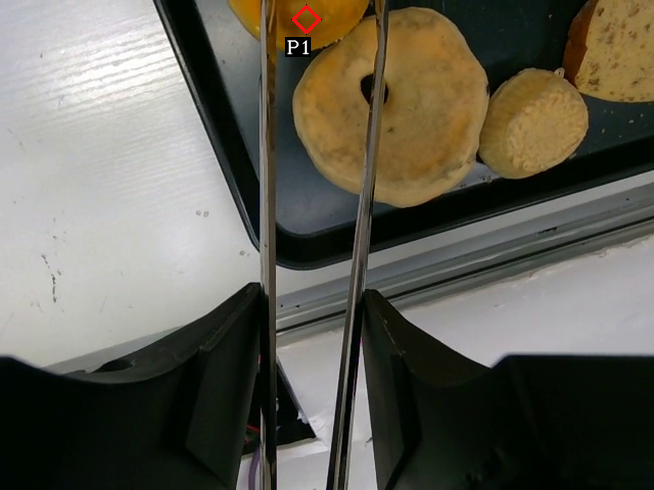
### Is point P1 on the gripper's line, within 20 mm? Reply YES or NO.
NO

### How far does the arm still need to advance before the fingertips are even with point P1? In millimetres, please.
Close to 133 mm.

